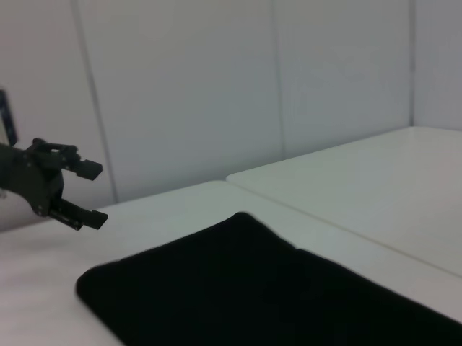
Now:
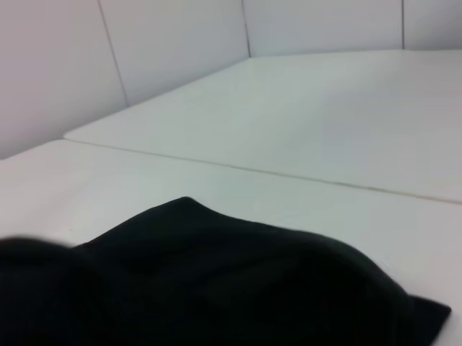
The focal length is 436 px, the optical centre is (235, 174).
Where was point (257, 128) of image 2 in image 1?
[413, 208]
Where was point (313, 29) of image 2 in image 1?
out of view
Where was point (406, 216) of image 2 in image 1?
out of view
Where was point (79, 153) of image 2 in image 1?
[237, 198]
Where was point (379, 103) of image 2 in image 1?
out of view
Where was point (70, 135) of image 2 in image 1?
[231, 177]
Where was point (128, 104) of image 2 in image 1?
[283, 156]
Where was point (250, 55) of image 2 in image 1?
[410, 123]
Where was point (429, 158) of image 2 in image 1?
out of view
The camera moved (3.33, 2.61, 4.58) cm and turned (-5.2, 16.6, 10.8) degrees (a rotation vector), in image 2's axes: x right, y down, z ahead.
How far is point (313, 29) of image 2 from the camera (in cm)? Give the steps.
Same point in image 1: out of view, so can't triangulate
Depth by eye ≈ 103.3 cm
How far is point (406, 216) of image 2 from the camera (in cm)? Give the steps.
Same point in image 1: out of view, so can't triangulate
Depth by eye ≈ 36.1 cm
